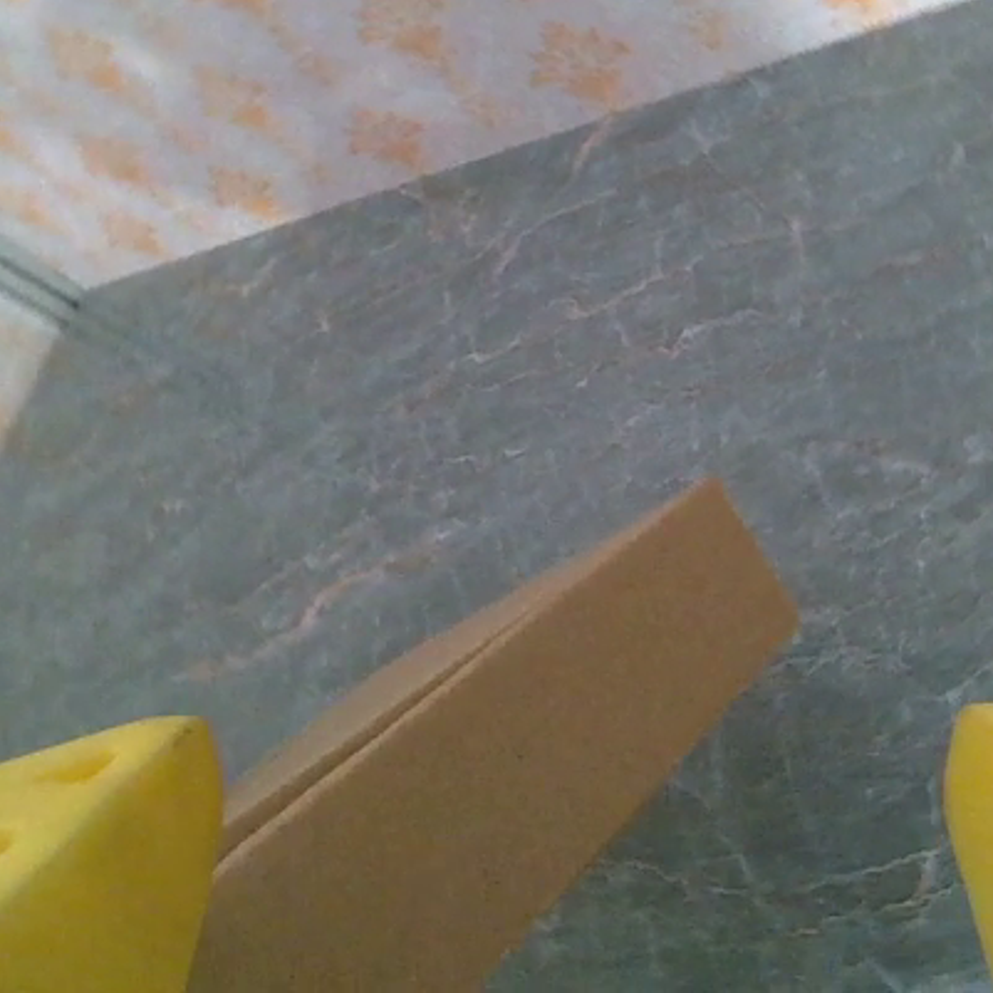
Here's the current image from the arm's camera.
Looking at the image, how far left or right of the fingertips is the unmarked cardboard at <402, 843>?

28mm left

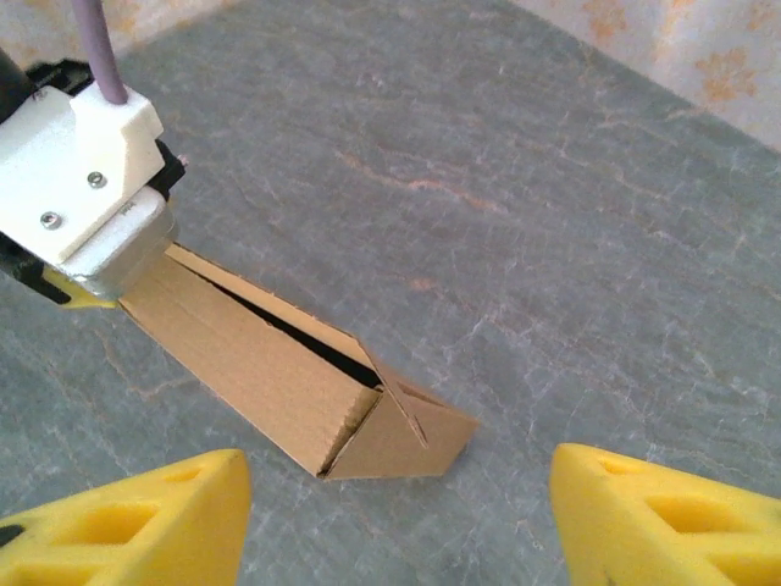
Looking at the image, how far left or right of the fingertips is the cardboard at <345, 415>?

19mm left

